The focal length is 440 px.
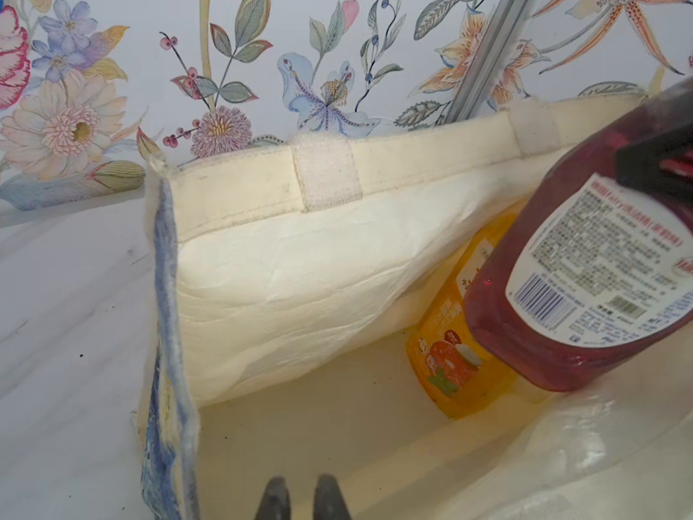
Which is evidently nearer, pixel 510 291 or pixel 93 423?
pixel 510 291

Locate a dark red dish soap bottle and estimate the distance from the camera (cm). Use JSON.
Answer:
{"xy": [618, 278], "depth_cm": 21.3}

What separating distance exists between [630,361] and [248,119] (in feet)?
1.618

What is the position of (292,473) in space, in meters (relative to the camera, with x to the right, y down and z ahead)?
(-0.047, 0.166, 0.365)

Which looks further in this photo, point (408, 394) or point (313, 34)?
point (313, 34)

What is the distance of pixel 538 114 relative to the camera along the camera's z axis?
29.2 centimetres

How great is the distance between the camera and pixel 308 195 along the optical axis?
0.647 feet

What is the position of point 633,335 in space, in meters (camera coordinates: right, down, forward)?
(0.135, 0.033, 0.226)

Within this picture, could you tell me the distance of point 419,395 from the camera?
449mm

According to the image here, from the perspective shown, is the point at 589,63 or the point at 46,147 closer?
the point at 46,147

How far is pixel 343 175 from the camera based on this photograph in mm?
211

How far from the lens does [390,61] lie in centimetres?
67.8

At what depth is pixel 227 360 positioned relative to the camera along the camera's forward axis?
0.806 feet

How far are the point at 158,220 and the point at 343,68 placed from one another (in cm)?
56.4

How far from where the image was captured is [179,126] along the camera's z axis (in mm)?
529

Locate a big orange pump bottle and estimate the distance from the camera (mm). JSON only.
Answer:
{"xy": [448, 347], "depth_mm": 411}

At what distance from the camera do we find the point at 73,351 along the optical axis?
0.380 meters

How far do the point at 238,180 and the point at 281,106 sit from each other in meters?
0.477

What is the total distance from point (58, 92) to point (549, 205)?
460 millimetres
